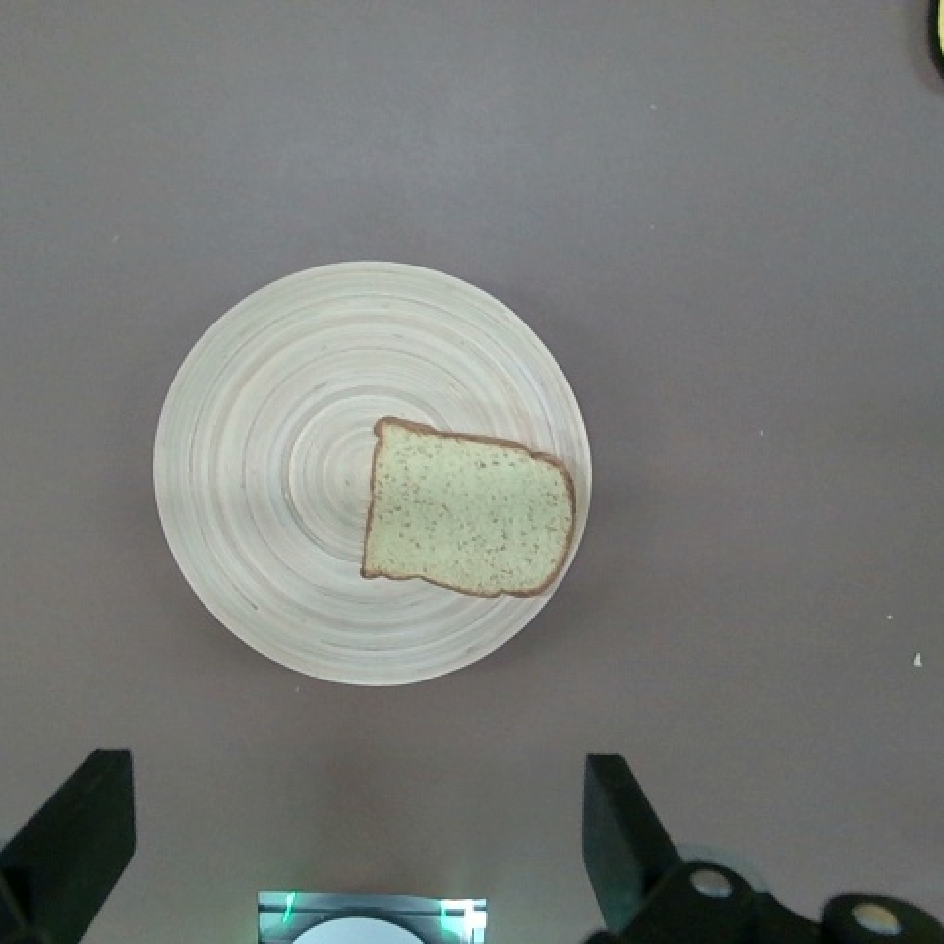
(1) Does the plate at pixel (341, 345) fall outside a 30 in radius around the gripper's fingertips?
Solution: No.
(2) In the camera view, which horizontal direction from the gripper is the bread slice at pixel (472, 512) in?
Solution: Right.
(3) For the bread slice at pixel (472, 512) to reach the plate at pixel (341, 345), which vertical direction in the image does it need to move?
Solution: Up.
